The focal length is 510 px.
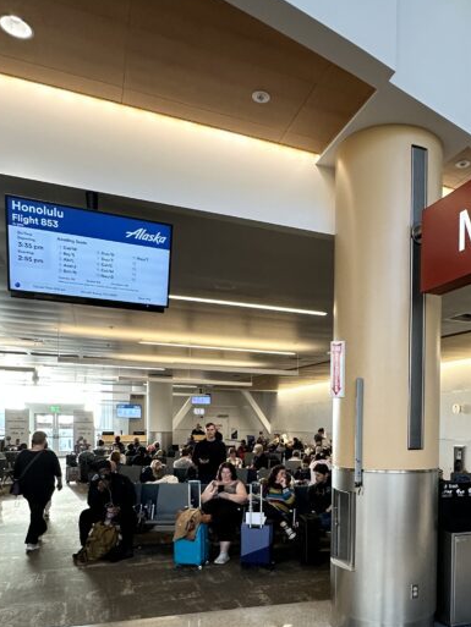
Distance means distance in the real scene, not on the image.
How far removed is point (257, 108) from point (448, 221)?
2.09m

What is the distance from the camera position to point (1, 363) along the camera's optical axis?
18808 millimetres

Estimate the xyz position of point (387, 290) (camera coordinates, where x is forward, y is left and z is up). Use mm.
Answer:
(4238, -1265, 162)

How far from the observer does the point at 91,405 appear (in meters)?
32.5

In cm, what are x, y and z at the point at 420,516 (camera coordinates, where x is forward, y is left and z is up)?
(377, -151, -166)

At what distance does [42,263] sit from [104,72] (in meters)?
1.57

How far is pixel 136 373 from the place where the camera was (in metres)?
21.9

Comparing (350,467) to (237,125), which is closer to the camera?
(350,467)

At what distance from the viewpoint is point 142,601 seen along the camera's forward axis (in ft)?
15.9

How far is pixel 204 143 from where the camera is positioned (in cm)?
541

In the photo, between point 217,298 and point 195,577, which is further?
point 217,298

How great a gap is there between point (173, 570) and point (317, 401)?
1730 centimetres

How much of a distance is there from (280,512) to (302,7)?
572 centimetres

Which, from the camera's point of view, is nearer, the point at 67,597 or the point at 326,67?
the point at 326,67

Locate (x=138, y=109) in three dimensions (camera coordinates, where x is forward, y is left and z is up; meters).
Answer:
(5.29, 0.78, 1.69)

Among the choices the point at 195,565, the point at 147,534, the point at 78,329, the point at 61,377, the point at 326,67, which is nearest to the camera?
the point at 326,67

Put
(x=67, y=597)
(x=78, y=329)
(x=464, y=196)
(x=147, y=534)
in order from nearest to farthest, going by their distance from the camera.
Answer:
(x=464, y=196) → (x=67, y=597) → (x=147, y=534) → (x=78, y=329)

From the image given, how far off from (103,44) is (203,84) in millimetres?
758

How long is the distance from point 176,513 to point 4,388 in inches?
899

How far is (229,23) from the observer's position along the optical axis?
13.5 feet

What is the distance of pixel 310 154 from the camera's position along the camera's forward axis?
5.67 metres

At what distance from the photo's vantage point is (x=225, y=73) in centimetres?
463

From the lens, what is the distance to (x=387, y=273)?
14.0 ft
